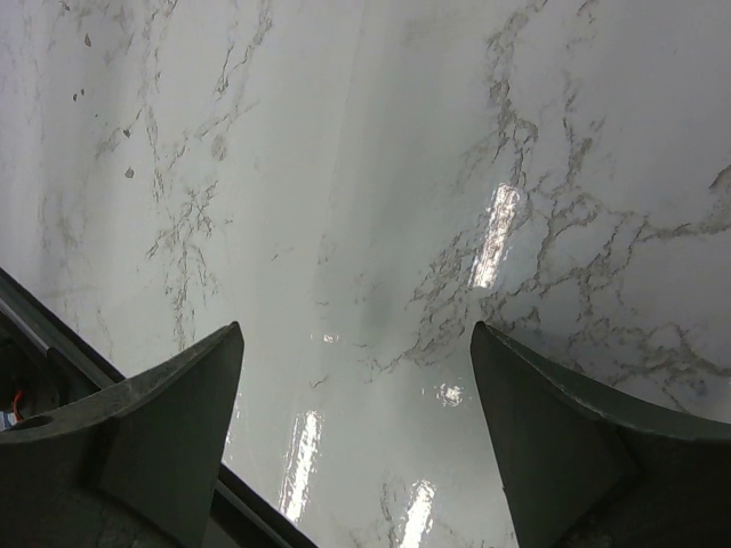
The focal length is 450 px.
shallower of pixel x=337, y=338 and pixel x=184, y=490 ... pixel x=184, y=490
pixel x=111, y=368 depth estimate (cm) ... 32.4
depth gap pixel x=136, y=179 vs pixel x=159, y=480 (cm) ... 19.0
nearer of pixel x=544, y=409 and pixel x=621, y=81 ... pixel x=544, y=409
